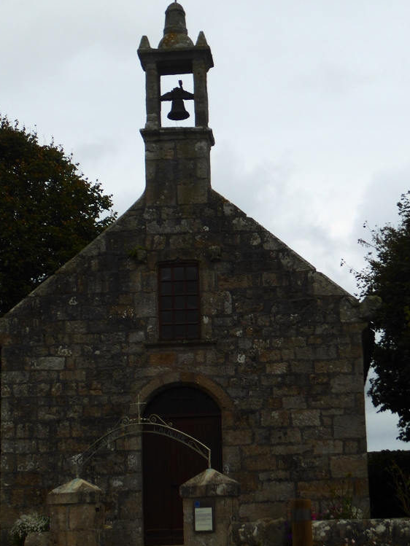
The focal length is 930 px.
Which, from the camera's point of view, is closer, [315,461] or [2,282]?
[315,461]

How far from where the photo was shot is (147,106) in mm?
15501

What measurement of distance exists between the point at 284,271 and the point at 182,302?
1688 millimetres

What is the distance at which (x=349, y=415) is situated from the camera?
45.6 feet

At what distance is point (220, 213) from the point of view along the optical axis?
14953 mm

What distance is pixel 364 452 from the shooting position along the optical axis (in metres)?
13.8

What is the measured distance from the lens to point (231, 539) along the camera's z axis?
1075 centimetres

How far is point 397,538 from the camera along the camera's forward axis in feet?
33.9

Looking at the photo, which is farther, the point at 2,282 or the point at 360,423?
the point at 2,282

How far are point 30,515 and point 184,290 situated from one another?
13.6ft

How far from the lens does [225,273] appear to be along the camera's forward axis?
577 inches

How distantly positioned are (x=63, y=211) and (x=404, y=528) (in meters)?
16.3

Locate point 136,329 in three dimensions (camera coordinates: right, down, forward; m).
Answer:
(-1.08, 0.89, 14.50)

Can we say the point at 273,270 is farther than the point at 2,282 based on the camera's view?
No

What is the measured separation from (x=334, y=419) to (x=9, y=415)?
4.97 meters

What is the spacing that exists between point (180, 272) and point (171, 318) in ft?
2.54

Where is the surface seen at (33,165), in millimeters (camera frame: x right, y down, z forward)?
(-4697, -2944, 25434)

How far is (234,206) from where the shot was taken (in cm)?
1500

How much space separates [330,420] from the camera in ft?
45.6

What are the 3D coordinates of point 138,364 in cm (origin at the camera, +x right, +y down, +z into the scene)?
(-102, 143, 1438)

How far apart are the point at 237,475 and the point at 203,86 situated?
6.38 metres
